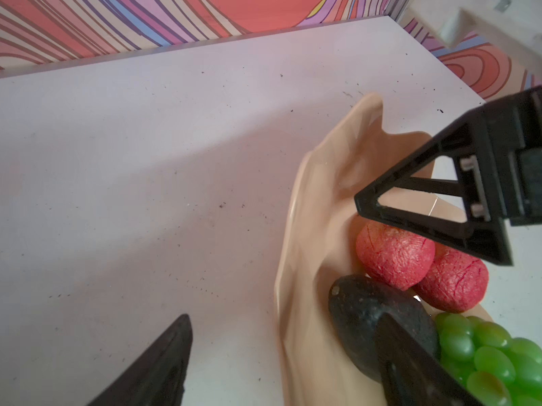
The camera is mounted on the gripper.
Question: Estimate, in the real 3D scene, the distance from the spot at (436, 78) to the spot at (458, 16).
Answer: 414mm.

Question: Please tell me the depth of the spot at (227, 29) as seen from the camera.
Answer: 373mm.

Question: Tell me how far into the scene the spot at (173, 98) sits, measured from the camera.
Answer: 277mm.

